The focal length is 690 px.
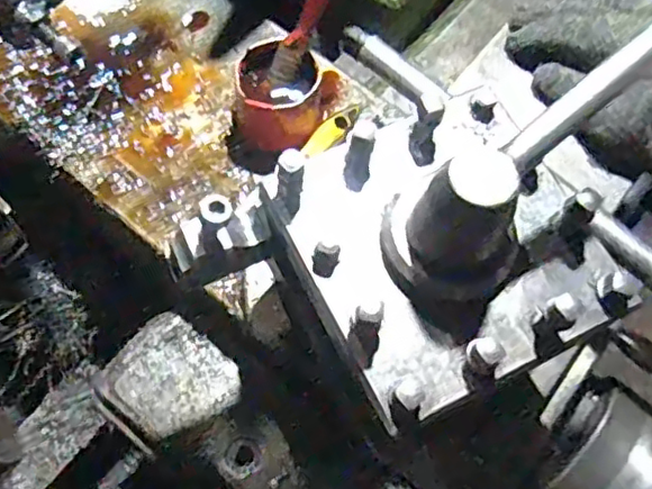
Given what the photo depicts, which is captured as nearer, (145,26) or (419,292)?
(419,292)

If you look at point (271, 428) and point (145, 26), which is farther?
point (145, 26)

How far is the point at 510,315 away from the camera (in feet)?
1.07

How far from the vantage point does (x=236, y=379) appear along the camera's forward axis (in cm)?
51.1

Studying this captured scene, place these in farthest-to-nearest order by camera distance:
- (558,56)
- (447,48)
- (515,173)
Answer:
(447,48) > (558,56) > (515,173)

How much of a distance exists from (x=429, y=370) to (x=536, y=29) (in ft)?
0.90

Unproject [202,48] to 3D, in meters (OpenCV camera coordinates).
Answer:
(-0.103, -0.163, 0.565)

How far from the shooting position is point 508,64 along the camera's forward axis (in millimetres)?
497

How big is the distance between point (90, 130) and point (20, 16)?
0.13 metres

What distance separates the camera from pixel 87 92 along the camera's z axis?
0.54 meters

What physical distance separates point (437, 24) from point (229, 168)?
0.865ft

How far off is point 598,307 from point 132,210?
0.33m

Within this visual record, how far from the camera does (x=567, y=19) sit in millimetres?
466

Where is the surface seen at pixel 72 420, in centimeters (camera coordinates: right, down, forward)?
(-23.5, 16.3, 63.9)

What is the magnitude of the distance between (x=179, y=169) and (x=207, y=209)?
207mm

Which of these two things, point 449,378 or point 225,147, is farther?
point 225,147

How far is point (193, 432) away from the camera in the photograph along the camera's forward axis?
49.6 cm

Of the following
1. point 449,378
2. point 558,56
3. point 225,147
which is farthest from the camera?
point 225,147

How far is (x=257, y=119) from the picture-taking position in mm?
525

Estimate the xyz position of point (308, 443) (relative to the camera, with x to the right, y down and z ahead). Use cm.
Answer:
(-1.3, 14.2, 50.1)

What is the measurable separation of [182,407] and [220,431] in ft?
0.11

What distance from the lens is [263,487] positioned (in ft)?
1.59

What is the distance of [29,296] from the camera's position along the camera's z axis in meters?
0.60
